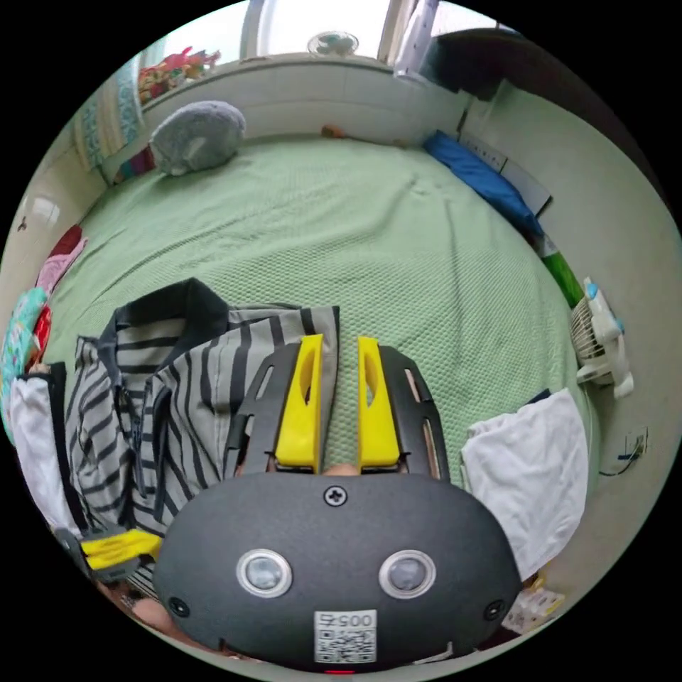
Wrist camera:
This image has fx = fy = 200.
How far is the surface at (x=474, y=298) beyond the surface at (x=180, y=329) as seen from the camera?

8.1 cm

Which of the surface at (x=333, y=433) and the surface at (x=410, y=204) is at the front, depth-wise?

the surface at (x=333, y=433)

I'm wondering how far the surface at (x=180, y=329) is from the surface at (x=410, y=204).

48.1 cm

